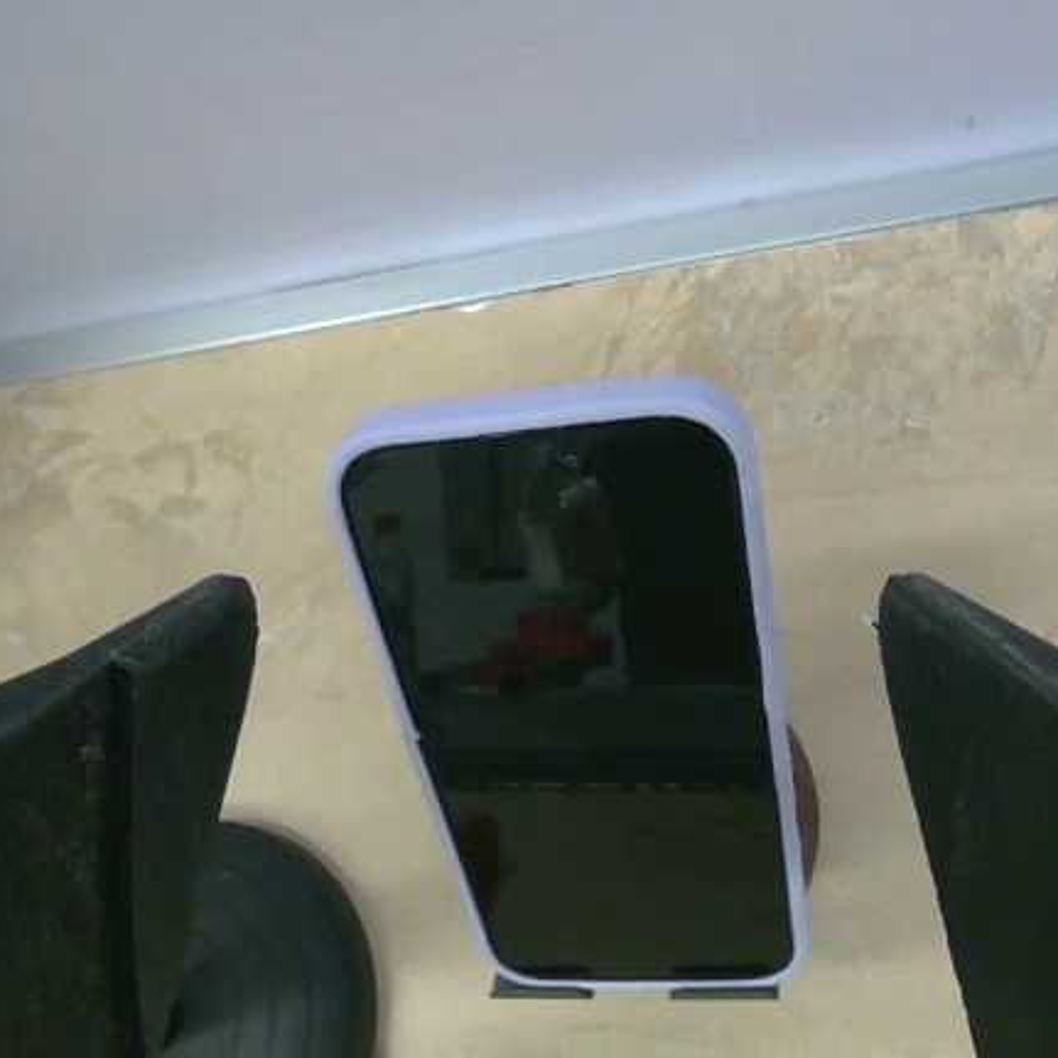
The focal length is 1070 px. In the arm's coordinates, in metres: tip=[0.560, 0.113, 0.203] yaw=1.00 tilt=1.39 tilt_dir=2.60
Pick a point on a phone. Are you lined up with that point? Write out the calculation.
Phone: pixel (553, 536)
Going straight down, the gripper lands at: (632, 711)
Gap right in the picture ≈ -0.007 m
Gap up in the picture ≈ 0.022 m
Picture right, in the arm's axes = (cos(yaw), sin(yaw)) = (cos(1.00), sin(1.00)) = (0.540, 0.841)
Picture up, in the arm's axes = (-sin(yaw), cos(yaw)) = (-0.841, 0.540)
Move = gap right × picture right + gap up × picture up = -0.007 × (0.540, 0.841) + 0.022 × (-0.841, 0.540) = (-0.022, 0.006) m
New position = tip + move = (0.560, 0.113) + (-0.022, 0.006) = (0.538, 0.119) m
Length of the move = √((-0.022)² + 0.006²) = 0.023 m
Lined up (within 0.02 m)? 0.023 ≥ 0.02, so no
